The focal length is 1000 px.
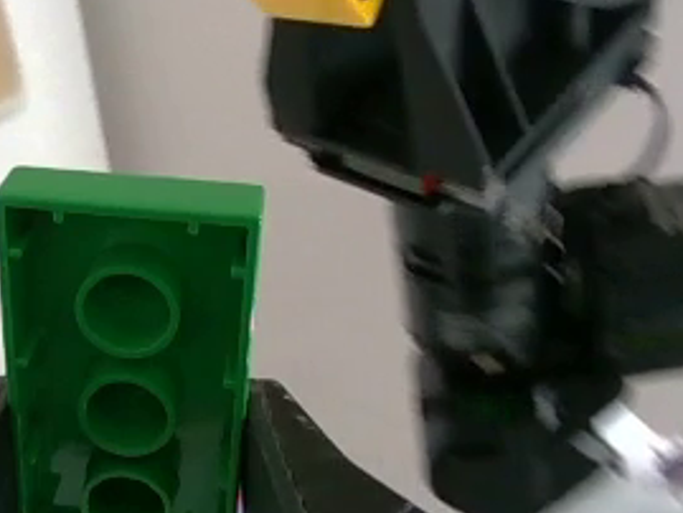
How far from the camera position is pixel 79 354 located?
12.7cm

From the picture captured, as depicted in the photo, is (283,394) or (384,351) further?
(384,351)

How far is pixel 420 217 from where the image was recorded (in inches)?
14.04

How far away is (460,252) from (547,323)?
0.055 meters

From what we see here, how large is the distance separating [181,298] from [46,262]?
0.018 metres

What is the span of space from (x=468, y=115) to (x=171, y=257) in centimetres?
16.8

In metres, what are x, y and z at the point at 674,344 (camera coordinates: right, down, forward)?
(0.116, 0.031, 0.371)

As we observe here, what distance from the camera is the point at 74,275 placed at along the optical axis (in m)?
0.122

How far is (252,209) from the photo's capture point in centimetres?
11.7

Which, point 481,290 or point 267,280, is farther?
point 267,280

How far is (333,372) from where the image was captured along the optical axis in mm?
845

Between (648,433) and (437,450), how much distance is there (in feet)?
0.321

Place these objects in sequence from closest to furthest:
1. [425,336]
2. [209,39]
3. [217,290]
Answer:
[217,290] → [425,336] → [209,39]

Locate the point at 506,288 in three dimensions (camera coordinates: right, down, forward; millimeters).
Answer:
(58, 12, 368)

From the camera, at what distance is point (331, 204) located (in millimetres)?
824

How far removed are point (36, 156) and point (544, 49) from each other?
39.9 cm

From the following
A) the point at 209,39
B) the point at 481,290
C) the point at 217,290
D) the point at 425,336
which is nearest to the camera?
the point at 217,290

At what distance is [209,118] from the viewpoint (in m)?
0.816

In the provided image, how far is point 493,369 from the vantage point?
1.306ft

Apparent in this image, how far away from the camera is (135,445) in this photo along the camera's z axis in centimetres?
12.7

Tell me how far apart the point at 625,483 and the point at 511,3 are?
22.4 centimetres

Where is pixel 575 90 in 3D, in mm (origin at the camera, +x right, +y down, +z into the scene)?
(67, -48, 306)

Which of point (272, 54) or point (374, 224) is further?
point (374, 224)
